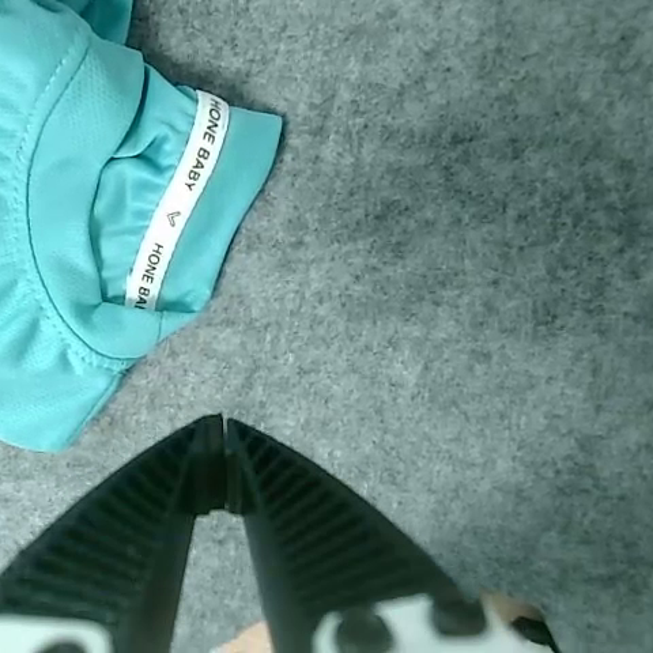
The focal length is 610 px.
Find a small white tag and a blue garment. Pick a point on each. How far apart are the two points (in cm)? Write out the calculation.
Small white tag: pixel (196, 166), depth ≈ 17.5 cm
Blue garment: pixel (8, 148), depth ≈ 17.6 cm
Offset across the image ≈ 5.4 cm
Depth offset = 17.6 - 17.5 = 0.1 cm
Straight-line distance = sqrt(offset across the image^2 + depth offset^2) = sqrt(5.4^2 + 0.1^2) = 5.4 cm
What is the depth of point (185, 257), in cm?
19.3
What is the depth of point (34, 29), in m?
0.152
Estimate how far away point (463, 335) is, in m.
0.205
